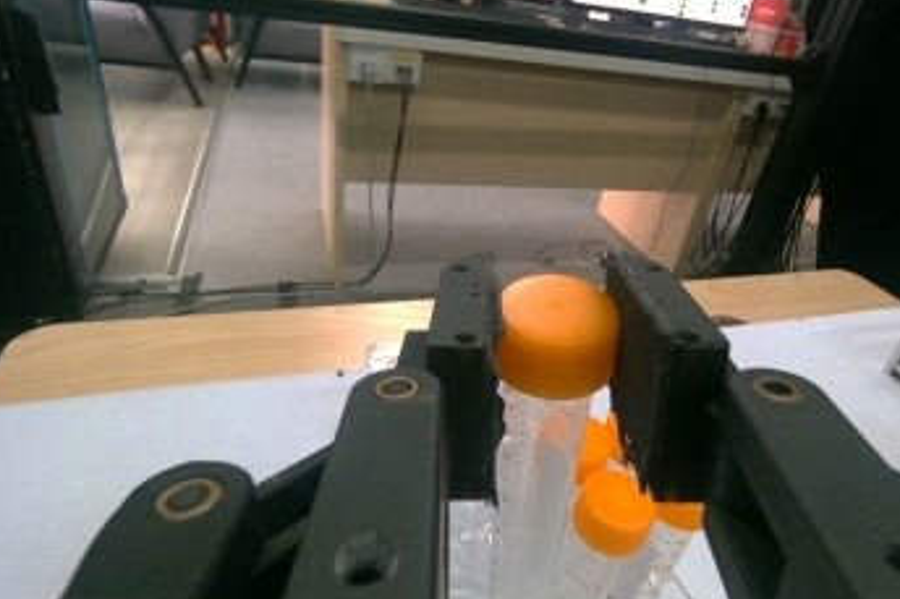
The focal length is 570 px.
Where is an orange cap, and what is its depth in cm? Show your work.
Pixel: (555, 354)
Endpoints: (506, 337), (616, 337)
Size in the image = 616 - 506 = 110 px
Actual size ≈ 1.9 cm
Depth = focal length * actual size / size in the image = 570 * 1.9 / 110 = 9.8 cm
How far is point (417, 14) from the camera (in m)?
1.05
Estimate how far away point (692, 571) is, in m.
0.27
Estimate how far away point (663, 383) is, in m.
0.08
